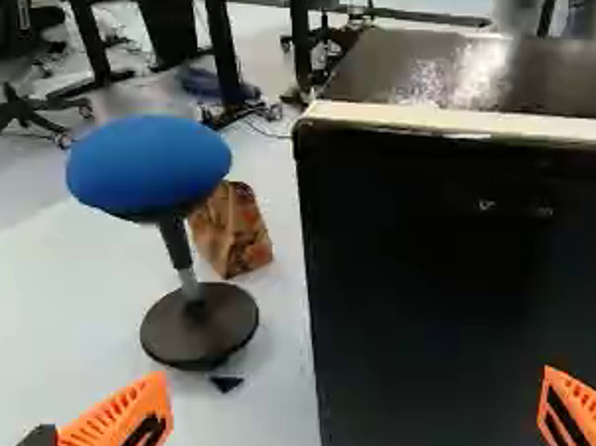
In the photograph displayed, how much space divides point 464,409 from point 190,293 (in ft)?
2.521

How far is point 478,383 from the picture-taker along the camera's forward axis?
60.6 centimetres

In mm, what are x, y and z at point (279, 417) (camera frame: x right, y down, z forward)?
(-44, 466, 1091)

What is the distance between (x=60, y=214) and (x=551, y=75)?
1.869 m

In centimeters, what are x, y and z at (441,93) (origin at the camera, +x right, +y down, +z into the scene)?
(16.7, -14.8, 55.1)

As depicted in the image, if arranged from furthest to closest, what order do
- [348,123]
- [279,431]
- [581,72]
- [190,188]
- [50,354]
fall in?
[50,354]
[279,431]
[190,188]
[581,72]
[348,123]

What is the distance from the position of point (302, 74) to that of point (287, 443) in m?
2.174

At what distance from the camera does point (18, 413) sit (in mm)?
1170

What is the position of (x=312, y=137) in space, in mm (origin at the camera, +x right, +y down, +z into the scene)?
(17, -85, 492)

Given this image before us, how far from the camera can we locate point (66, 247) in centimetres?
176.6

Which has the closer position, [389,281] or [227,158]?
[389,281]

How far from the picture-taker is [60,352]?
4.367 ft

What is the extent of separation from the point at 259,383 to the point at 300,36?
2.014 metres

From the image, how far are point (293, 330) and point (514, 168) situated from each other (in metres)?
0.979

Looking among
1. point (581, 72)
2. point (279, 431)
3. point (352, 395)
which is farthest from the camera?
point (279, 431)

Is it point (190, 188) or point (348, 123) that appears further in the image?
point (190, 188)

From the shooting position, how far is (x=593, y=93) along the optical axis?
528mm

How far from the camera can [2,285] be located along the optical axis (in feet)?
5.279

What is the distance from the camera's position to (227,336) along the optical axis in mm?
1209

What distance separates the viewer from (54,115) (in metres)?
2.915

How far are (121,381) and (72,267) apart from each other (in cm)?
58.8

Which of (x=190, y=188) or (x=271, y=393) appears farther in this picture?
(x=271, y=393)

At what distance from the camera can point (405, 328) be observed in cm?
59.1
